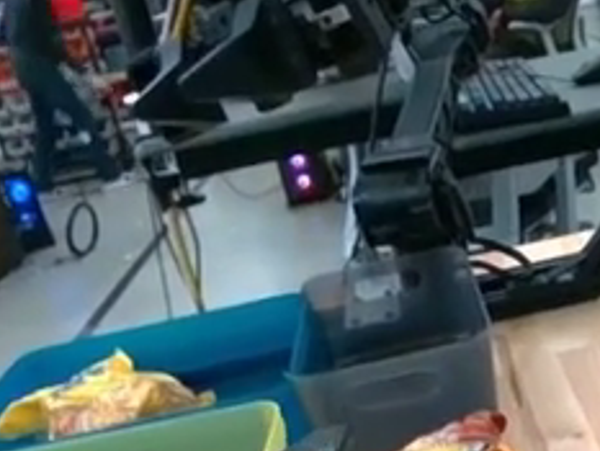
**Question:** Between the spot at x=439, y=369 and the spot at x=34, y=243, how far is it, in inches? Answer in a sentence.
**Answer:** The distance is about 186.2 inches.

**Question:** Could you estimate how far the spot at x=75, y=380 is from the camera, in inches? Tell me briefly.
**Answer:** Roughly 27.0 inches.

**Question:** Okay, how far behind the spot at x=184, y=148 does the spot at x=34, y=243 sit, in inches? Tell me briefly.
**Answer:** Something like 148.2 inches.

